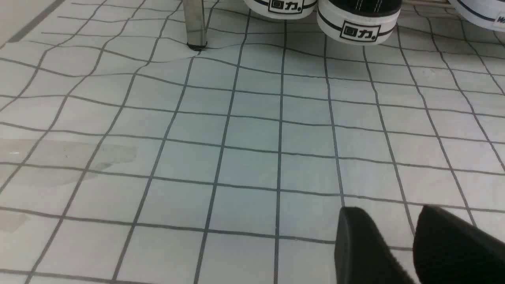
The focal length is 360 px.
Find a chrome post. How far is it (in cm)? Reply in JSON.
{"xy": [195, 23], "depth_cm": 38.8}
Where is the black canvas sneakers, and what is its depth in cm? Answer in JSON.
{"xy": [357, 23], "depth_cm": 32.4}
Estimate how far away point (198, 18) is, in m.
0.385
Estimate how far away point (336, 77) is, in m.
0.387
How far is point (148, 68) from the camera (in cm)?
37.3
